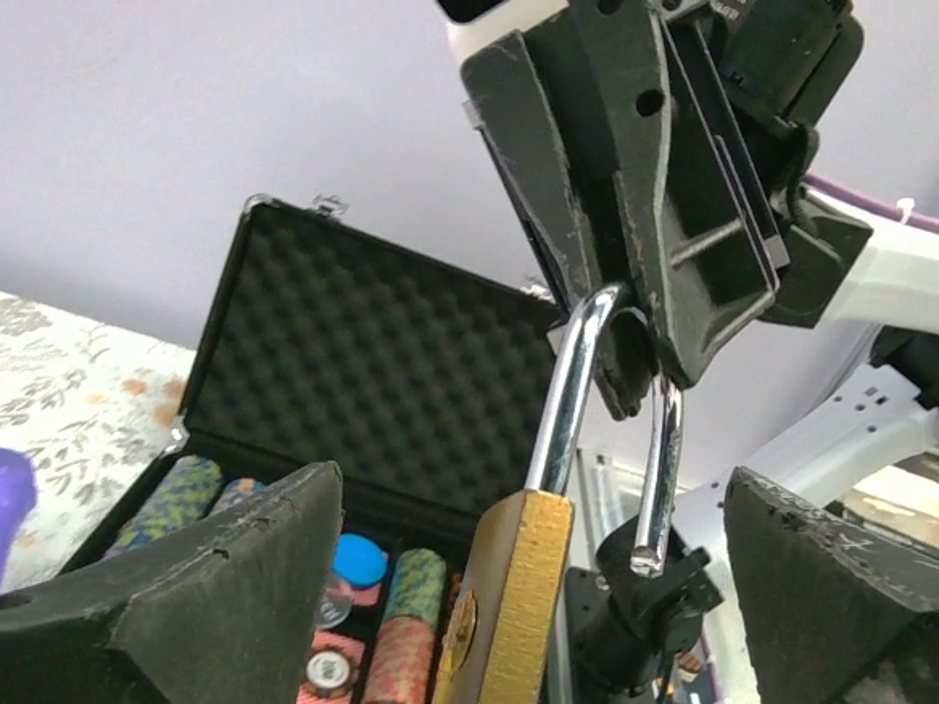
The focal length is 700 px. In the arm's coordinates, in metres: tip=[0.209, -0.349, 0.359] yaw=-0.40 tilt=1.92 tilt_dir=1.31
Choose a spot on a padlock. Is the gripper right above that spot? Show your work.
Padlock: at (503, 645)
Going straight down, the gripper lands at: (526, 481)
Offset right in the image ≈ -0.004 m
Offset up in the image ≈ -0.049 m
Image right, in the arm's axes = (cos(yaw), sin(yaw)) = (cos(-0.40), sin(-0.40)) = (0.921, -0.389)
Image up, in the arm's axes = (-sin(yaw), cos(yaw)) = (0.389, 0.921)
Move = offset right × image right + offset up × image up = -0.004 × (0.921, -0.389) + (-0.049) × (0.389, 0.921) = (-0.023, -0.044) m
New position = tip + move = (0.209, -0.349) + (-0.023, -0.044) = (0.186, -0.393) m
Distance to move = √((-0.023)² + (-0.044)²) = 0.050 m
Lined up (within 0.02 m)? 0.050 ≥ 0.02, so no
